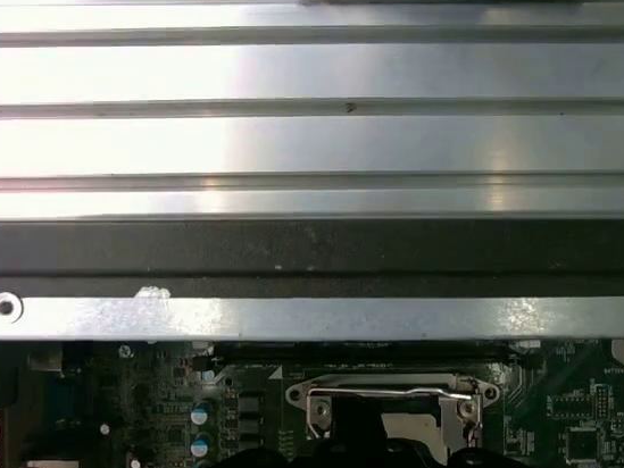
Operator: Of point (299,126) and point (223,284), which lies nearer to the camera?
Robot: point (223,284)
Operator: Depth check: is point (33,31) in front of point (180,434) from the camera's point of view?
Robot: no
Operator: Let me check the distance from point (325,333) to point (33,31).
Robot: 0.269 metres
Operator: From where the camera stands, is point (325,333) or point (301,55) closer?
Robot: point (325,333)
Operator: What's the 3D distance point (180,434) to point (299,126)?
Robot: 0.168 metres
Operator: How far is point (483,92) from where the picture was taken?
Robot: 0.243 metres
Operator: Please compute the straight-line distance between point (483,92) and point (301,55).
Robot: 0.101 metres
